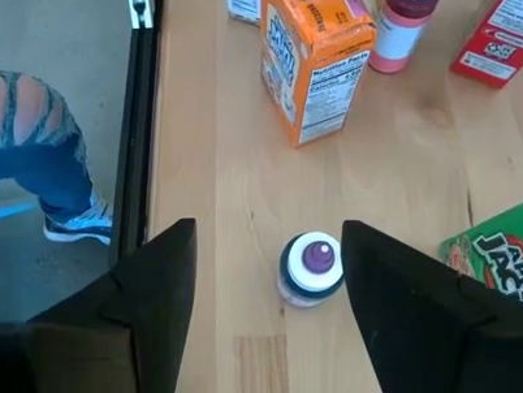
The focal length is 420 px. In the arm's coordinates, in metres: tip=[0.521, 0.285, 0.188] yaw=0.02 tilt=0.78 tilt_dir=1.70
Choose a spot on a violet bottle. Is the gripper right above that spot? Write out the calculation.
Violet bottle: at (314, 266)
Going straight down, the gripper lands at: (279, 308)
Error right in the picture: about 0.017 m
Error up in the picture: about 0.010 m
Picture right, in the arm's axes = (cos(yaw), sin(yaw)) = (cos(0.02), sin(0.02)) = (1.000, 0.020)
Picture up, in the arm's axes = (-sin(yaw), cos(yaw)) = (-0.020, 1.000)
Move = error right * picture right + error up * picture up = 0.017 * (1.000, 0.020) + 0.010 * (-0.020, 1.000) = (0.017, 0.010) m
Target = tip + move = (0.521, 0.285) + (0.017, 0.010) = (0.538, 0.295) m
Distance to move = sqrt(0.017^2 + 0.010^2) = 0.01972 m
Lined up (within 0.02 m)? 0.01972 < 0.02, so yes
